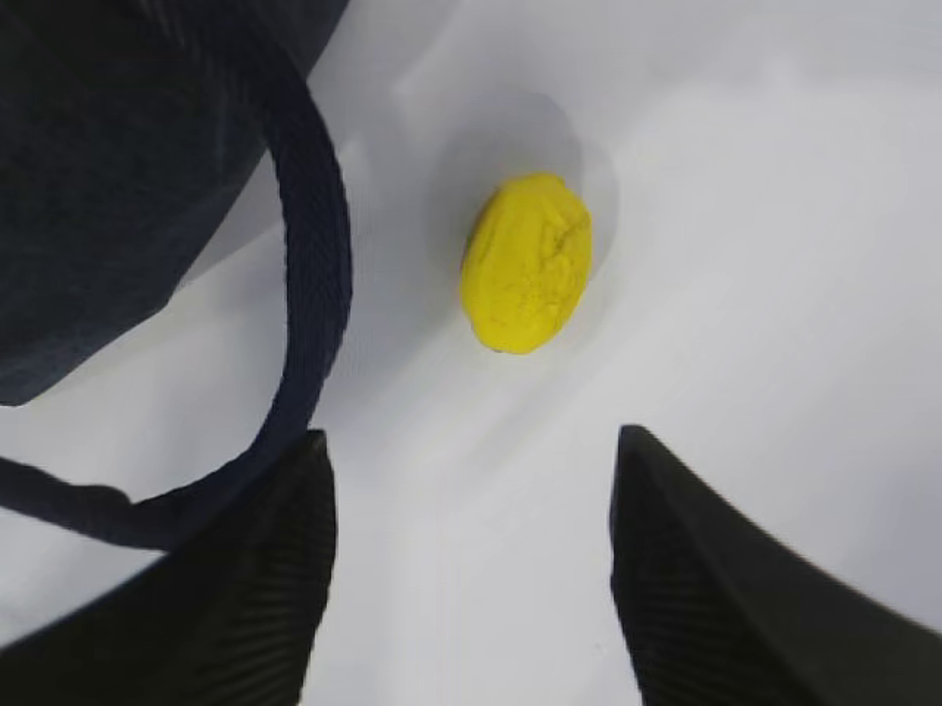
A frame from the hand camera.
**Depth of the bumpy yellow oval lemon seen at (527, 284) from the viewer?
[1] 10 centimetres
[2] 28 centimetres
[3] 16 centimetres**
2

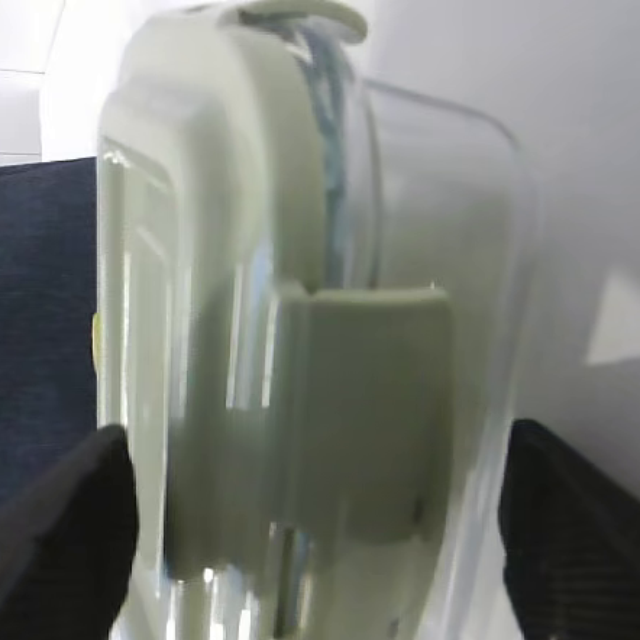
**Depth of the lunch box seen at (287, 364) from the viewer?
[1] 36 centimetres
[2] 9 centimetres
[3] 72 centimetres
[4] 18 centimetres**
2

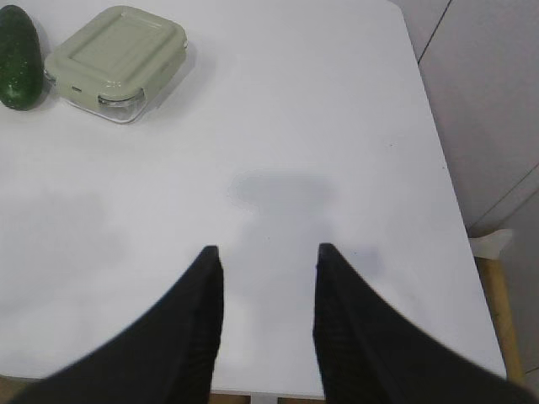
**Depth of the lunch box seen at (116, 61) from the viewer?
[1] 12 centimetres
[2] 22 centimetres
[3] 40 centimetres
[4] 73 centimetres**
3

